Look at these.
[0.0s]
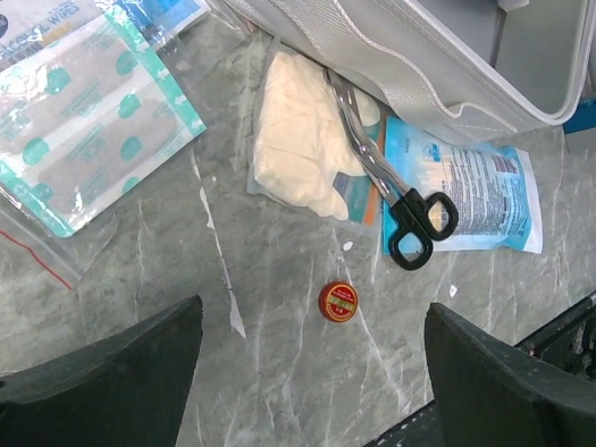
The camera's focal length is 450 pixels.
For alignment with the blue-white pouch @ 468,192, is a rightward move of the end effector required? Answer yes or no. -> yes
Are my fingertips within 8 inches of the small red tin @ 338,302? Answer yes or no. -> yes
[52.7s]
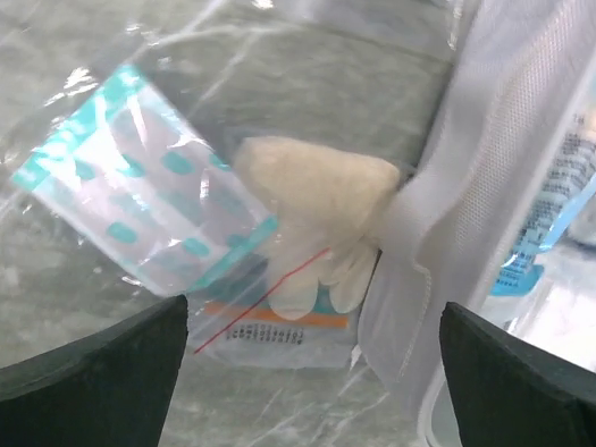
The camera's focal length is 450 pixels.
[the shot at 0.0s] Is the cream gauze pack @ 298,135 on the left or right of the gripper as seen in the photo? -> left
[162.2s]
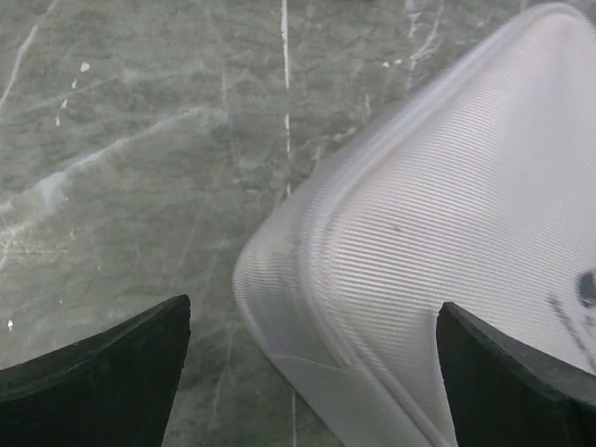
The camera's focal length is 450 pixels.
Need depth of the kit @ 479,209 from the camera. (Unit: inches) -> I'd say 7.1 inches.
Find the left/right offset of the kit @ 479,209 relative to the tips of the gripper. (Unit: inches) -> It's 2.6 inches right.
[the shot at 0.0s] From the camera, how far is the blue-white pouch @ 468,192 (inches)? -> Maybe 13.3 inches.
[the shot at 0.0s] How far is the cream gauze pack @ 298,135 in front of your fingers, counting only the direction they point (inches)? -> Around 5.4 inches to go.
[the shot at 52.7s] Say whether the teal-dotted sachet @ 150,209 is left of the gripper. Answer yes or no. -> yes
